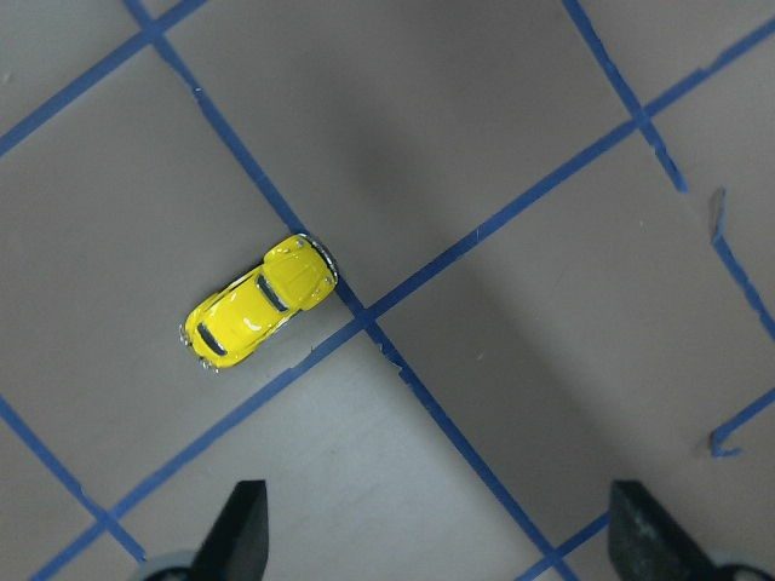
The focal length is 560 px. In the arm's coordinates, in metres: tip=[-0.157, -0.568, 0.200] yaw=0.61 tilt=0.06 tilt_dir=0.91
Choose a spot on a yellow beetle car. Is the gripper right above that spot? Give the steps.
Yellow beetle car: pixel (297, 275)
Going straight down, the gripper lands at: (395, 352)
Offset right in the image ≈ -0.060 m
Offset up in the image ≈ 0.052 m
Image right, in the arm's axes = (cos(yaw), sin(yaw)) = (cos(0.61), sin(0.61)) = (0.820, 0.573)
Image up, in the arm's axes = (-sin(yaw), cos(yaw)) = (-0.573, 0.820)
Move = offset right × image right + offset up × image up = -0.060 × (0.820, 0.573) + 0.052 × (-0.573, 0.820) = (-0.079, 0.008) m
New position = tip + move = (-0.157, -0.568) + (-0.079, 0.008) = (-0.236, -0.560) m
Length of the move = √((-0.079)² + 0.008²) = 0.079 m
Lined up (within 0.02 m)? 0.079 ≥ 0.02, so no
